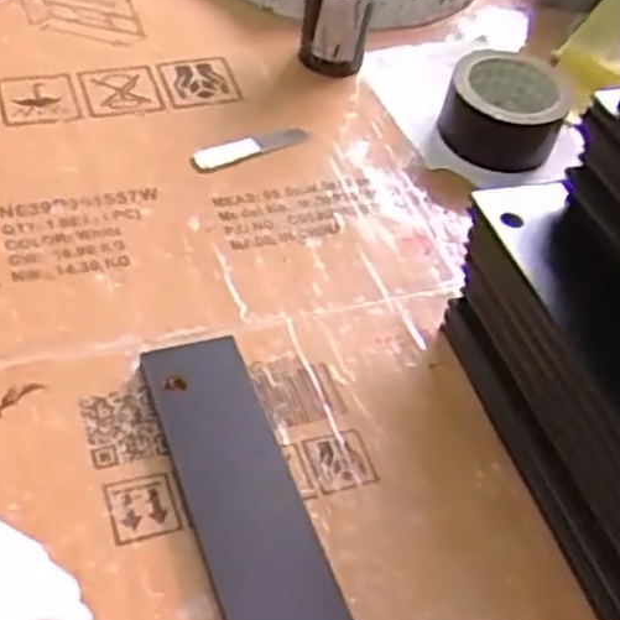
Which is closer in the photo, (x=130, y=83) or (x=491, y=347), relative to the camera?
(x=491, y=347)

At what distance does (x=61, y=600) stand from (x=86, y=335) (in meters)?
0.193

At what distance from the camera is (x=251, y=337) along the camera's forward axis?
54.3 centimetres

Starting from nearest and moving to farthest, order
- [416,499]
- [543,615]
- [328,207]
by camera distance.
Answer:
[543,615]
[416,499]
[328,207]

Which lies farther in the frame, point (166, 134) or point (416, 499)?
point (166, 134)

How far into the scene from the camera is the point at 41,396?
0.501 m

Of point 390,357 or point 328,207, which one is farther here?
point 328,207

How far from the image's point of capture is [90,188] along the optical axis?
619 mm

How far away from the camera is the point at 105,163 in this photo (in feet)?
2.117

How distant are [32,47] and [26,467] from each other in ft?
1.353

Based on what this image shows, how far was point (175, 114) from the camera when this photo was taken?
68.2 centimetres

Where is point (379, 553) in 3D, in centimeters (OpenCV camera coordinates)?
(3.8, 13.3, 46.3)

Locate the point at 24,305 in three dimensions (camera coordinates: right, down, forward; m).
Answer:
(-0.185, -0.003, 0.548)

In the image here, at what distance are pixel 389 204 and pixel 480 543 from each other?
26.8 centimetres

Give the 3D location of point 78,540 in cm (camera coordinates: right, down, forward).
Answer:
(-12.2, 12.1, 44.4)

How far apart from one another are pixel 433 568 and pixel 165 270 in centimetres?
25.9

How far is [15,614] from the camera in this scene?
0.364 meters

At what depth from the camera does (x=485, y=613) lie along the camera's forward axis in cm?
44.0

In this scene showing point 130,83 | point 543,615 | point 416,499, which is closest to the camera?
point 543,615

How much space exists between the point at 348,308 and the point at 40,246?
0.695 ft

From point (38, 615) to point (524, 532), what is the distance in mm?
259

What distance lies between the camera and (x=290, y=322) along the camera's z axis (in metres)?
0.556

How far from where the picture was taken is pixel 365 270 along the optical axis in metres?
0.590
